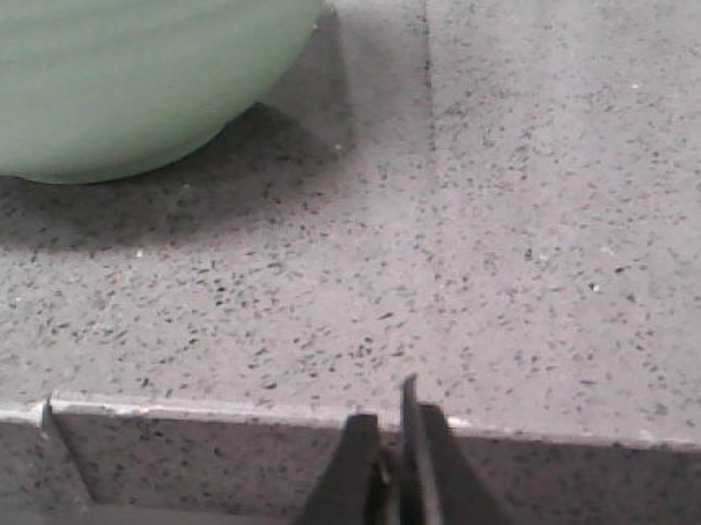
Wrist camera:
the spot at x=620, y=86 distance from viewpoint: 292 millimeters
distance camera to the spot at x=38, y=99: 208 millimeters
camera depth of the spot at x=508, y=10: 361 millimeters
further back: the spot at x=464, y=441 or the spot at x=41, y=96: the spot at x=41, y=96
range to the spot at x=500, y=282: 211 millimeters
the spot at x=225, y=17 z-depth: 214 millimeters
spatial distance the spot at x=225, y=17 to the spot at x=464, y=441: 125 millimeters
